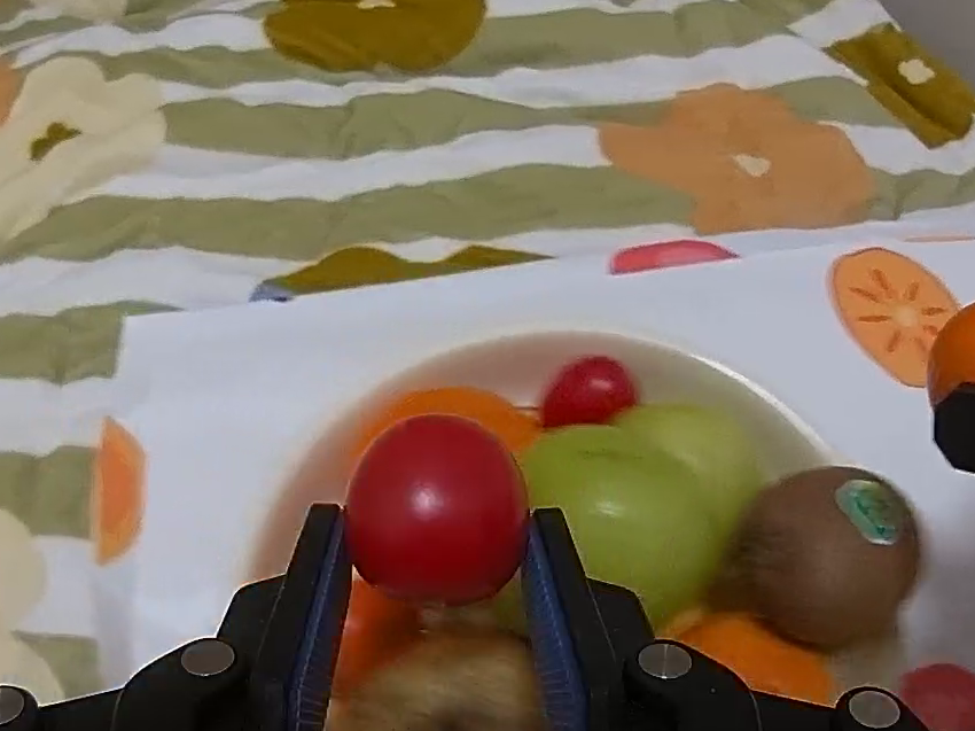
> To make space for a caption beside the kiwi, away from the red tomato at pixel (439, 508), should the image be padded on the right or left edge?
right
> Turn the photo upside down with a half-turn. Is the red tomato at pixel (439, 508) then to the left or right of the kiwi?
right
